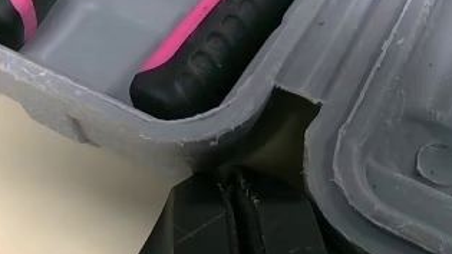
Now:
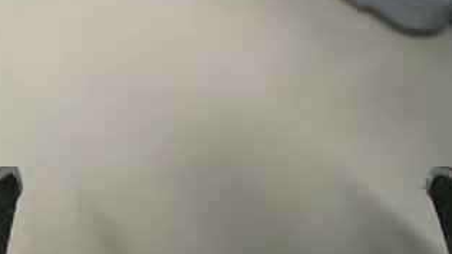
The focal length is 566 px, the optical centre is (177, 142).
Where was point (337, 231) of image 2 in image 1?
out of view
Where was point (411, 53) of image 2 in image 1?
hidden
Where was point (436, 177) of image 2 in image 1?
on the gripper
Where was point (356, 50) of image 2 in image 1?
out of view
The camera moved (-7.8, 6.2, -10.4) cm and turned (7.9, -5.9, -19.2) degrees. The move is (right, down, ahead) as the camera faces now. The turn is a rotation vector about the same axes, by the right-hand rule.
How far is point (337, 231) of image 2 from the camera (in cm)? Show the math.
In image 1: out of view, so can't triangulate
Depth ≈ 14.9 cm
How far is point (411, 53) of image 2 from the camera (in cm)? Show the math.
In image 1: hidden, so can't triangulate
Depth ≈ 19.3 cm
